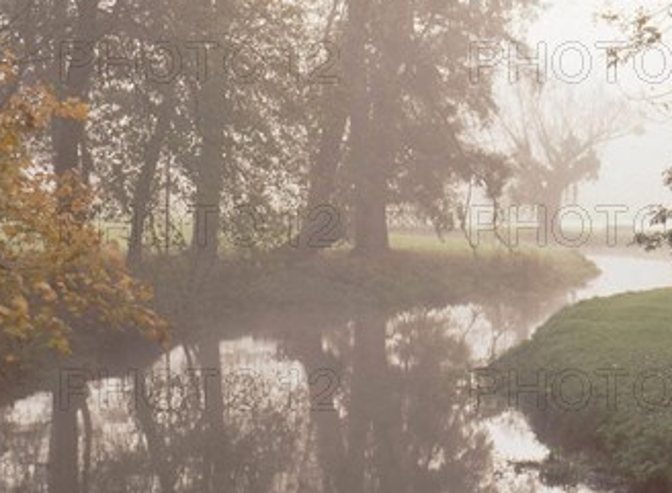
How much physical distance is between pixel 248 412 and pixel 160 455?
148 inches

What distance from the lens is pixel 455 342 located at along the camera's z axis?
3383 centimetres

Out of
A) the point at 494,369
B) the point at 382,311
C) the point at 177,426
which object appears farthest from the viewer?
the point at 382,311

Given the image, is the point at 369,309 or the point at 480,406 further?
the point at 369,309

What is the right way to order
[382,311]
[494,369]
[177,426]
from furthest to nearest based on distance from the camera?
[382,311] → [494,369] → [177,426]

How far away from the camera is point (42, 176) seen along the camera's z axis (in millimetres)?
13315

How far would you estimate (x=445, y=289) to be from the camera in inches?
1760

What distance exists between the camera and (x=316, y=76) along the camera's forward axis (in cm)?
3657

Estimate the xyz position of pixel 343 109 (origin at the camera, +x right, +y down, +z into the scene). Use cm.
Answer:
(19, -375, 3697)

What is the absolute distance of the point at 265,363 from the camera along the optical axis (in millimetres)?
30153

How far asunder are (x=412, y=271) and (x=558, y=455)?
993 inches

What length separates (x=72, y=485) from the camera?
18347 mm

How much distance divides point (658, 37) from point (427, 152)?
91.6 feet

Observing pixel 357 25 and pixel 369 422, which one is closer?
pixel 369 422

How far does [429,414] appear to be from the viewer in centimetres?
2434

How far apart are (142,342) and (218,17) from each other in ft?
26.2

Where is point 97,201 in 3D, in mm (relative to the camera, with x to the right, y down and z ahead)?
(-5631, -1068, 31376)

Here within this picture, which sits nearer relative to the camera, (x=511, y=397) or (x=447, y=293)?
(x=511, y=397)

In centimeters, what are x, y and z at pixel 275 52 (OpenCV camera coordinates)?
(-153, -487, 3380)

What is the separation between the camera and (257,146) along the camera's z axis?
105 feet

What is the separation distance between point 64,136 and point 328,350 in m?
8.14

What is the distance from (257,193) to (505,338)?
7766mm

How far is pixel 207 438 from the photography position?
2199 centimetres
